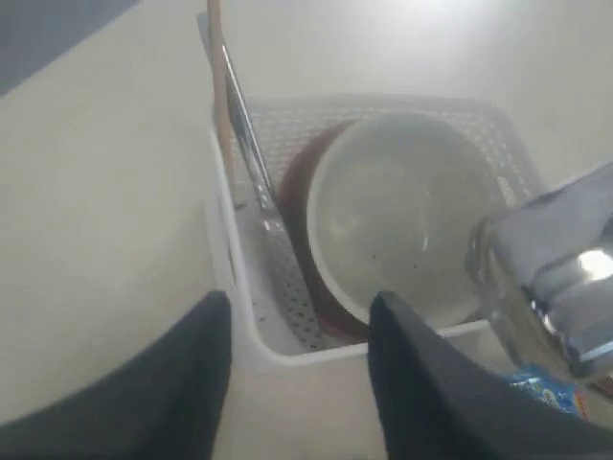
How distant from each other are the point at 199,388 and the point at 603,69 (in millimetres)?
666

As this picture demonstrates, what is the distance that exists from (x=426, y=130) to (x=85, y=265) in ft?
0.72

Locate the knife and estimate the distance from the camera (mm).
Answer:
(250,143), 259 mm

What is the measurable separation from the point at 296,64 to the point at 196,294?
231 millimetres

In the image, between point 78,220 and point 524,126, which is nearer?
point 78,220

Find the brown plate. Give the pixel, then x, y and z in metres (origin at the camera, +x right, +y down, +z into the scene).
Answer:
[294, 191], at (-0.006, -0.010, 0.268)

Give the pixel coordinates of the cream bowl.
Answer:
[402,219]

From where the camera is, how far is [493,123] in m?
0.34

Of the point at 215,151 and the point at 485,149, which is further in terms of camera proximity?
the point at 485,149

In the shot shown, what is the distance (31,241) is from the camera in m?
0.28

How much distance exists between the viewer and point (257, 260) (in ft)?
1.03

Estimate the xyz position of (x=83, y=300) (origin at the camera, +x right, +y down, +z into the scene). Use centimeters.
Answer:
(-12.8, 5.3, 27.5)

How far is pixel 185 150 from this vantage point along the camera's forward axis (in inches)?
13.58

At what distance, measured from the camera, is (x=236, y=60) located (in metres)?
0.40

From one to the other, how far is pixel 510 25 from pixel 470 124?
30.6 cm

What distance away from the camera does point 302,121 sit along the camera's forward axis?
0.940 ft

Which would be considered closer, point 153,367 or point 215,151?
point 153,367

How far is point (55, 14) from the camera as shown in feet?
1.20

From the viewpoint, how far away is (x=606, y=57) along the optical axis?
604 mm

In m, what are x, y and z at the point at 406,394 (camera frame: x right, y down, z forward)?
(0.019, 0.034, 0.088)
